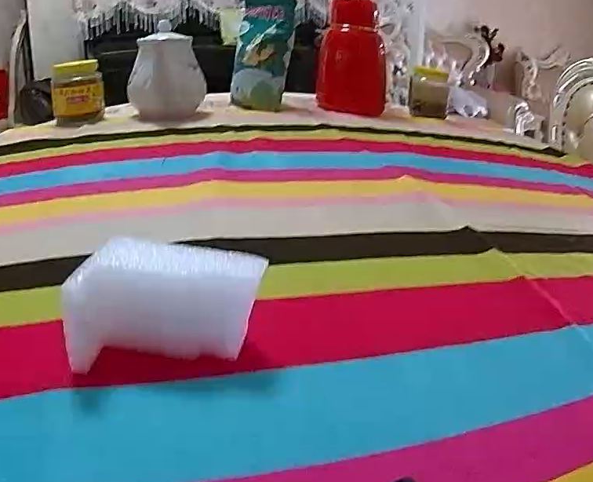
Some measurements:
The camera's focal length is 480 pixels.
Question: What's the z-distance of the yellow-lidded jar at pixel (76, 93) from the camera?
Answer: ~28.3 inches

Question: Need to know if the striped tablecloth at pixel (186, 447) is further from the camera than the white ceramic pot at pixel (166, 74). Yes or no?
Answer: no

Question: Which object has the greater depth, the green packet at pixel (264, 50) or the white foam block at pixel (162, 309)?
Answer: the green packet

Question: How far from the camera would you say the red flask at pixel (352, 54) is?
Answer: ~34.2 inches

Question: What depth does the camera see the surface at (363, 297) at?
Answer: ~12.6 inches

